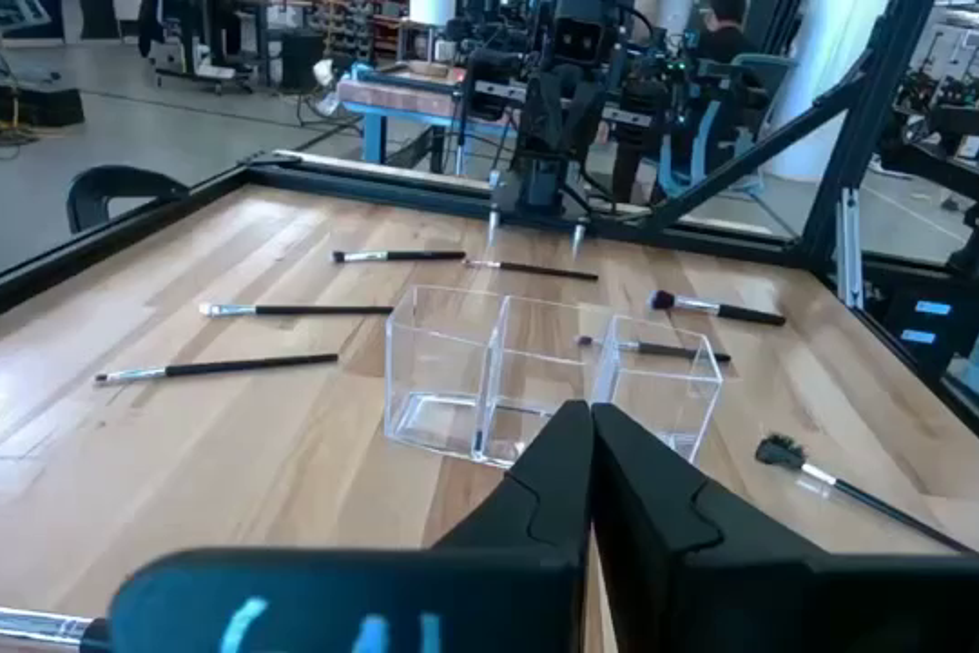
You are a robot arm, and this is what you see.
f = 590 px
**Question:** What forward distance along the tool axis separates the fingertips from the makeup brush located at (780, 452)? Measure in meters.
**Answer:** 0.242

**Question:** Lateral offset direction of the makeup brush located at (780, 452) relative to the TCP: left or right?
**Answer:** right

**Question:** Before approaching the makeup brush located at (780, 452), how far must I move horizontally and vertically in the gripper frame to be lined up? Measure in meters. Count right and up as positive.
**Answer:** 0.145, -0.151

